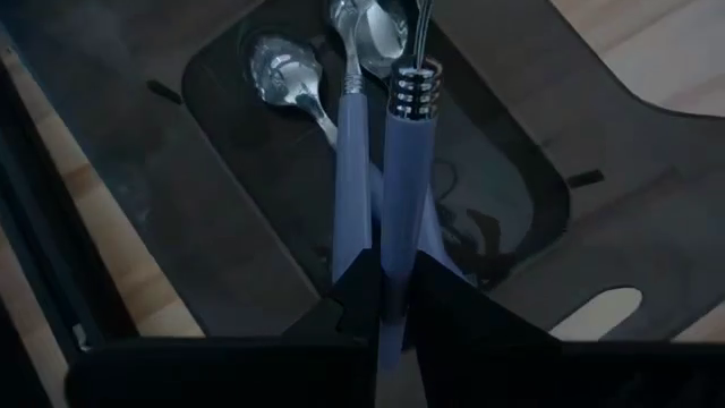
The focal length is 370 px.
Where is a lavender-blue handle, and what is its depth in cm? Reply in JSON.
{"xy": [354, 224], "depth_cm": 14.0}
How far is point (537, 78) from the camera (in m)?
0.174
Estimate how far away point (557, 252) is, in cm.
16.8
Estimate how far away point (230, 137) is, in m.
0.180
